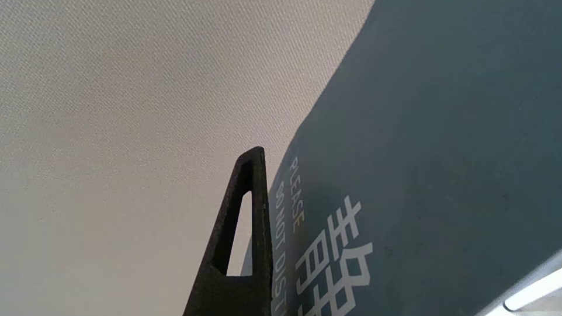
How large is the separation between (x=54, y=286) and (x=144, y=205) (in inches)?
6.23

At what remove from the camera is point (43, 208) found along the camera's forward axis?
25.4 centimetres

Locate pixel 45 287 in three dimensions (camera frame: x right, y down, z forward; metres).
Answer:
(-0.226, 0.124, 0.338)

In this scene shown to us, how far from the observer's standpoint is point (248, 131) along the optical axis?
9.43 inches

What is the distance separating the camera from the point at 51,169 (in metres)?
0.23

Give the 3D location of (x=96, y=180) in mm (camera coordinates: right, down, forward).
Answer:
(-125, 15, 244)

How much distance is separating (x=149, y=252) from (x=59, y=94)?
17.6 cm

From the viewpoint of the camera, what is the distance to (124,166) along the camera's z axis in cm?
24.0

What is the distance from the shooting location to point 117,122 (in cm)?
21.4

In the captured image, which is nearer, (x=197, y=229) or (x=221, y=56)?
(x=221, y=56)

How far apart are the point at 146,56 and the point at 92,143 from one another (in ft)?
0.23

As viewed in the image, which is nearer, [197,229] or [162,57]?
[162,57]

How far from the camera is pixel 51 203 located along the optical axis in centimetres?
25.2

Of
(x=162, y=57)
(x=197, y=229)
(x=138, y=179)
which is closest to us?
(x=162, y=57)

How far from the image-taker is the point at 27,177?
22.9cm

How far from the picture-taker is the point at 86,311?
1.286 feet

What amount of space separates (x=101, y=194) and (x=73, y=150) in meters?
0.05

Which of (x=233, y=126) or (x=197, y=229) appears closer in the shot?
(x=233, y=126)

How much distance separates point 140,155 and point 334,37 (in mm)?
136

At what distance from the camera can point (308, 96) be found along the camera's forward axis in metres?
0.23

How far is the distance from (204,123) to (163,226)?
0.384ft

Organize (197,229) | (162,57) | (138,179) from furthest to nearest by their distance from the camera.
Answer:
(197,229) → (138,179) → (162,57)

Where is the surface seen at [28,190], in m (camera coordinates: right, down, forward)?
(-0.169, 0.021, 0.238)
